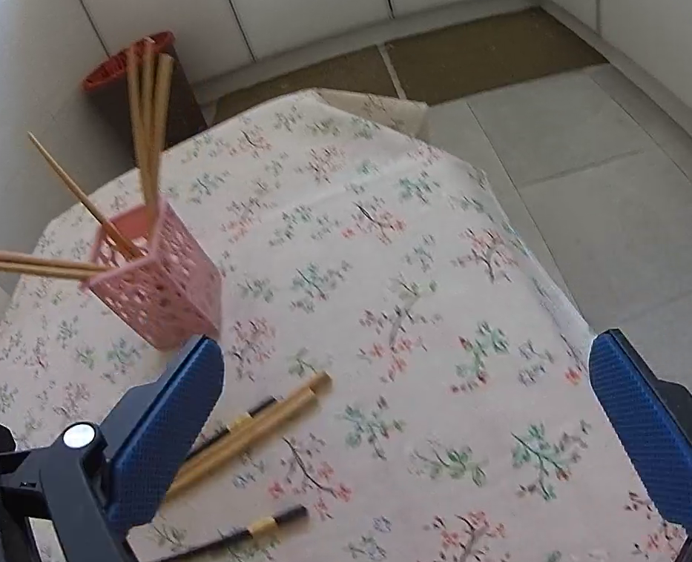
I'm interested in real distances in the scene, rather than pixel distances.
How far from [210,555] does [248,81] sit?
48.61 inches

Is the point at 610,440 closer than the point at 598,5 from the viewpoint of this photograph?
Yes

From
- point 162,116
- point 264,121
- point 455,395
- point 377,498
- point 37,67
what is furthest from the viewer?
point 37,67

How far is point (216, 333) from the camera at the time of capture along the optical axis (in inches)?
14.74

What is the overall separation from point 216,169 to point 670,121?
2.679ft

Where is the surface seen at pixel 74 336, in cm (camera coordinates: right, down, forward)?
(-29.4, 6.9, 43.0)

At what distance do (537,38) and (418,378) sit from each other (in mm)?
1053

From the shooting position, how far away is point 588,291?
22.26 inches

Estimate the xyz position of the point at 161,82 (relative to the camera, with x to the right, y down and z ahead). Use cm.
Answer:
(-13.8, -13.6, 28.9)

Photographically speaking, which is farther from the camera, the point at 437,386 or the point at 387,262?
the point at 387,262

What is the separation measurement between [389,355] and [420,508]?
0.11 metres

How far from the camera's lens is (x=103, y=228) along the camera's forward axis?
34.8 cm

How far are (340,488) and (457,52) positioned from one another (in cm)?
108.1

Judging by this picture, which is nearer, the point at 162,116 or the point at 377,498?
the point at 377,498

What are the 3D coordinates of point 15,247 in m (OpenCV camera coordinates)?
(-0.628, -0.034, 0.698)

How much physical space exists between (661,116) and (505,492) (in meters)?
0.83

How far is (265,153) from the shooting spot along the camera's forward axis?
0.50 metres

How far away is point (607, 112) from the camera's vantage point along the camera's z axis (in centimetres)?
75.0

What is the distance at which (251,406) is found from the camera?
1.061 feet

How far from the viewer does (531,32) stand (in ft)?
3.27

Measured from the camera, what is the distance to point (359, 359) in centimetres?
31.9

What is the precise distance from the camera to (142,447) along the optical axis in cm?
7.7

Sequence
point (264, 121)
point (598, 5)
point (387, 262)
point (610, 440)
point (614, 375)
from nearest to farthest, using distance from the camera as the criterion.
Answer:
point (614, 375) → point (610, 440) → point (387, 262) → point (264, 121) → point (598, 5)
